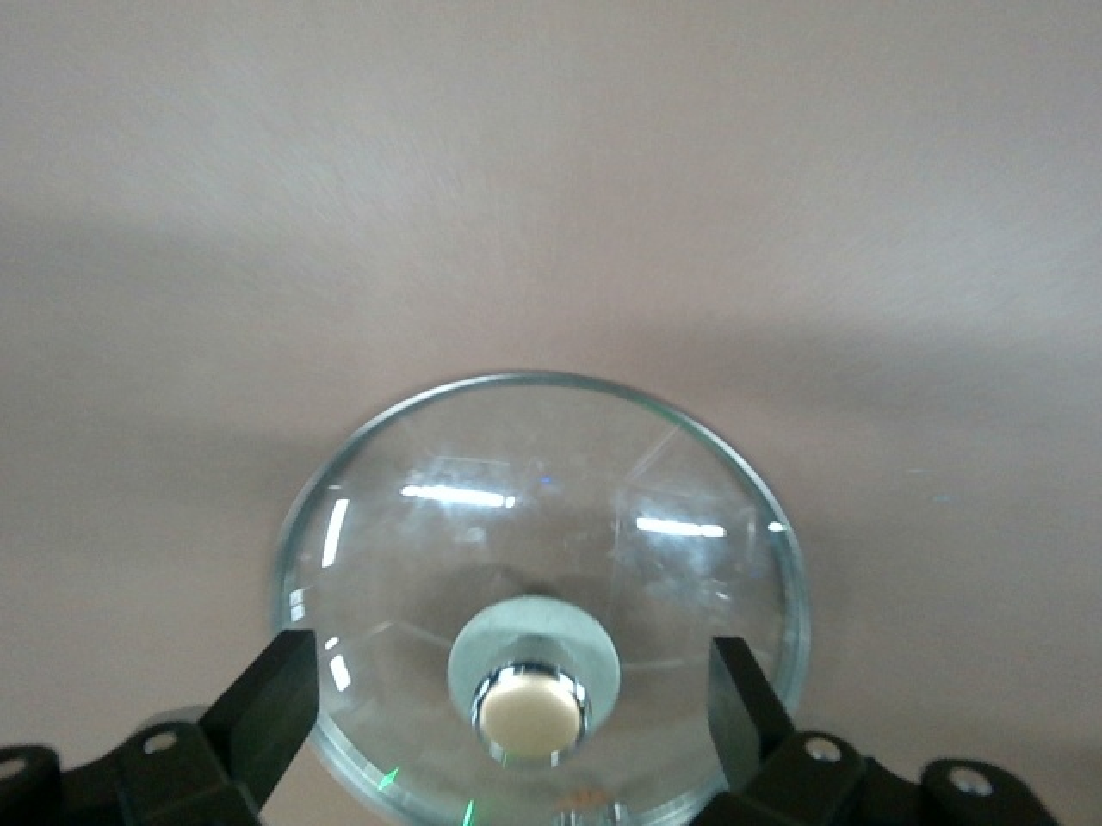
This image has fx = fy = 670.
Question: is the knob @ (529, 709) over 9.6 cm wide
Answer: no

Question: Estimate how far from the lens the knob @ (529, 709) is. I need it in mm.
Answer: 247

